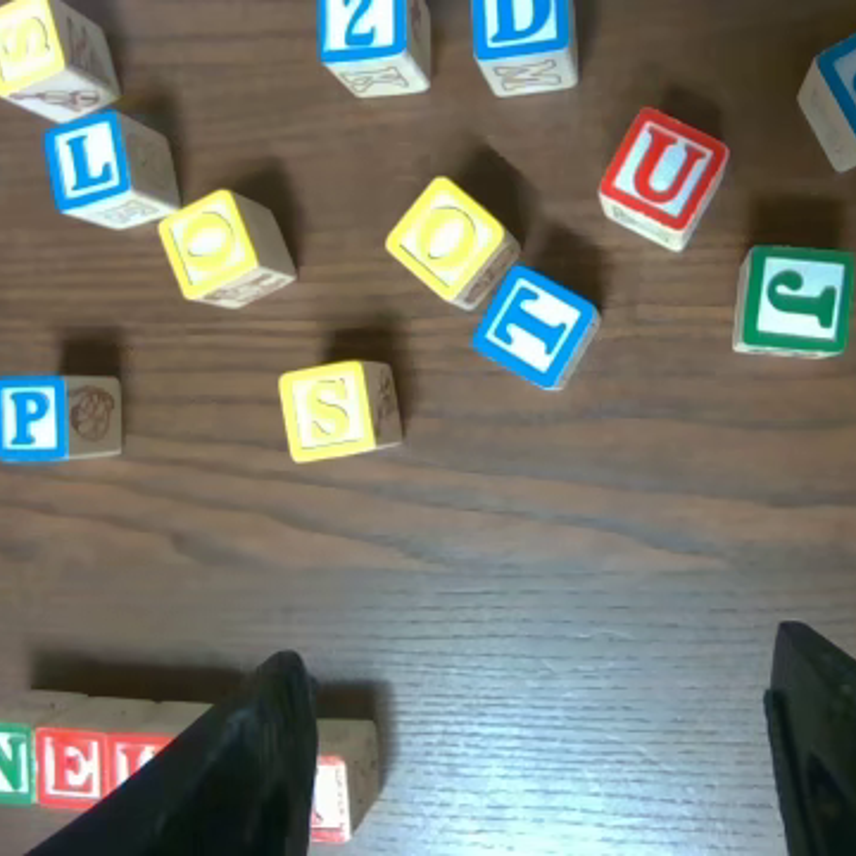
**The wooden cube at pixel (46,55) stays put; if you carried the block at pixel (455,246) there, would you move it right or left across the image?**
Left

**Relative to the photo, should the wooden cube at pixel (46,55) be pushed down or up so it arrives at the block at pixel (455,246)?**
Down

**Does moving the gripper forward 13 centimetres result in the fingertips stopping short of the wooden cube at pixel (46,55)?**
Yes

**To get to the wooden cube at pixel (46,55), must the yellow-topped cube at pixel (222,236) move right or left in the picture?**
Left

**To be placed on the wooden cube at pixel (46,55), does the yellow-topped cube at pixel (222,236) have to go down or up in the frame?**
Up

